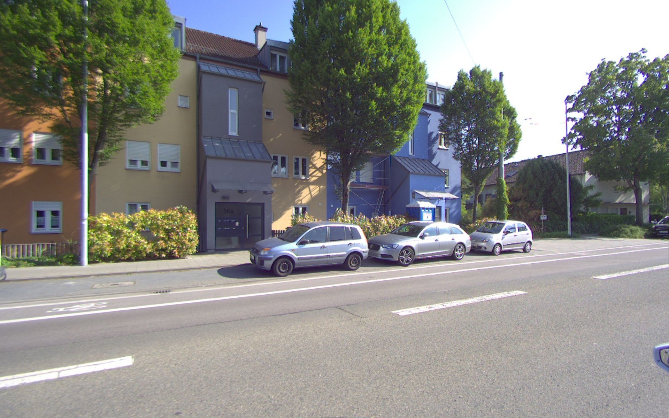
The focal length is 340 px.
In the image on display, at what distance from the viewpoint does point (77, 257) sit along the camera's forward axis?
11.2 meters

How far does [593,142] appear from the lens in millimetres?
30634

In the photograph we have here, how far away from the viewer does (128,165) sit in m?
15.5

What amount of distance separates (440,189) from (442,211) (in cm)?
133

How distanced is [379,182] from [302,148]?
5.46 metres

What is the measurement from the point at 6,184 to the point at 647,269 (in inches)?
849

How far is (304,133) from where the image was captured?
1738 cm

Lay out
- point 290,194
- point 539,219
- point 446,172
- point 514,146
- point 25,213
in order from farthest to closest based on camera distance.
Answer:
point 539,219 > point 446,172 > point 514,146 > point 290,194 > point 25,213

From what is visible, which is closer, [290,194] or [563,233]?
[290,194]

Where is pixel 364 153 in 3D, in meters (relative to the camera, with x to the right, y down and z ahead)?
(1.43, -2.86, 17.57)

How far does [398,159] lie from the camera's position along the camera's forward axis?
21.0 meters

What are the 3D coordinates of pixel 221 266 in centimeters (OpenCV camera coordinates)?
(-374, 172, 1109)

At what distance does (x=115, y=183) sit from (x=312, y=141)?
9.96 metres

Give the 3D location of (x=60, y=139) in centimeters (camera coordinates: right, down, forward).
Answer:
(-1151, -289, 1427)

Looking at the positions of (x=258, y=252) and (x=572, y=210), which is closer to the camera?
(x=258, y=252)

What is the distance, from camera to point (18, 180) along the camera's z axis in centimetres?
1362

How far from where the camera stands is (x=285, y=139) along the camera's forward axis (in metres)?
19.1

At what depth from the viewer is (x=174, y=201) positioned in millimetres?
16337

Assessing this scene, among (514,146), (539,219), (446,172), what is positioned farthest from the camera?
(539,219)

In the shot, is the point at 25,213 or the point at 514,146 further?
the point at 514,146

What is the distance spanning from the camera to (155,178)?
628 inches

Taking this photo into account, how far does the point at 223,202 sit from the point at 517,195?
88.5 ft

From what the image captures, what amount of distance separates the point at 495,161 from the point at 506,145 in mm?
1206
